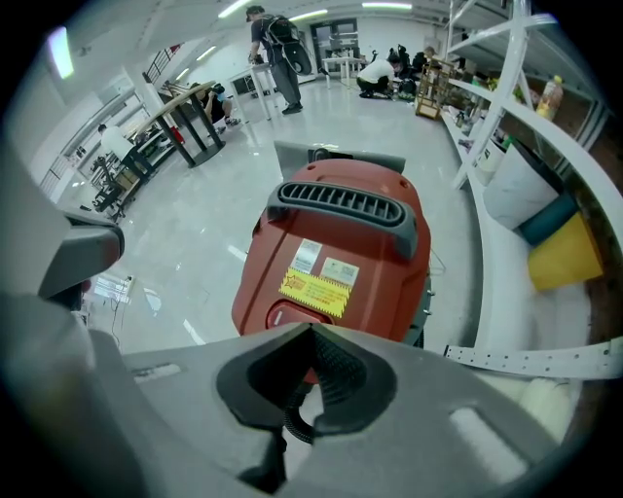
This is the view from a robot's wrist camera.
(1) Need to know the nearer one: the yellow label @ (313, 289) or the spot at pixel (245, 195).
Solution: yellow label @ (313, 289)
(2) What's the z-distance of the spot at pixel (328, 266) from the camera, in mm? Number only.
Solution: 130
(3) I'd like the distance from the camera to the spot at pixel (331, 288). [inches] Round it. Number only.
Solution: 5
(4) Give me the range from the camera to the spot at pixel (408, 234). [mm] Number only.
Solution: 94
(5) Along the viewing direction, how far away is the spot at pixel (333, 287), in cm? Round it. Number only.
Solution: 12
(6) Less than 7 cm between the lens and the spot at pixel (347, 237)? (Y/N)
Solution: N.
